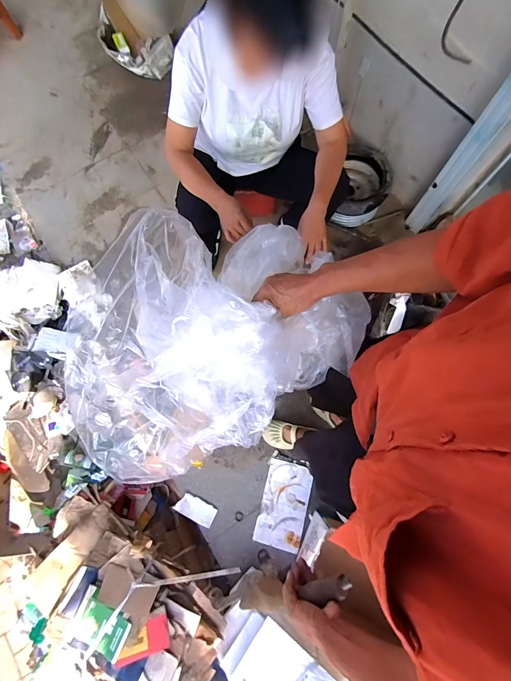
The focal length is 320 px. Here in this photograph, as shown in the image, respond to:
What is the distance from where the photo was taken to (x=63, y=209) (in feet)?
5.038

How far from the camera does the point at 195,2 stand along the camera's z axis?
1.906 meters

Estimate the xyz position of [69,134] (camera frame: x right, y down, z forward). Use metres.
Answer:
(-0.956, -1.058, 1.641)

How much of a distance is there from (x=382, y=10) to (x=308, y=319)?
1387 mm

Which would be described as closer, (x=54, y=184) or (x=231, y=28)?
(x=231, y=28)

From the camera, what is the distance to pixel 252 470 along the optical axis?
122.6cm

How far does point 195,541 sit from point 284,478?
0.396 m

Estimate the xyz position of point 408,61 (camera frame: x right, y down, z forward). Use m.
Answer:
(0.537, -0.978, 1.133)

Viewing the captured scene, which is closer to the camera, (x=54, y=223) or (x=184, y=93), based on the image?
(x=184, y=93)

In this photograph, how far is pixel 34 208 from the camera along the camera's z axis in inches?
60.82

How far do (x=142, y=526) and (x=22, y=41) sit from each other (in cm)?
265.6

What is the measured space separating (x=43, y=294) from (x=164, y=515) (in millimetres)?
1039

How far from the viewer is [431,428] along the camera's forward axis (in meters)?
0.240

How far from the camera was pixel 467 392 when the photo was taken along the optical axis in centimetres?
21.9

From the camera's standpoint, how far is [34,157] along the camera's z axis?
1593 millimetres

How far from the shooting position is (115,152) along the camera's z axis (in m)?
1.612

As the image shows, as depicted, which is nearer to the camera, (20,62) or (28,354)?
(28,354)

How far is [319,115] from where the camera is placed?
3.163 feet

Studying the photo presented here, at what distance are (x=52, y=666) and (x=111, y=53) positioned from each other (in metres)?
2.582

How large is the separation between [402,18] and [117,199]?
1.345 m

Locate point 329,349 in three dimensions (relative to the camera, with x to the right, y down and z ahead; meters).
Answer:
(0.125, 0.015, 0.544)

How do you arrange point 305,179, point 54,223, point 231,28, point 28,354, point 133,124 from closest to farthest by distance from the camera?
point 231,28, point 305,179, point 28,354, point 54,223, point 133,124

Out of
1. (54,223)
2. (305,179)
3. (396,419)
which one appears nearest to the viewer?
(396,419)
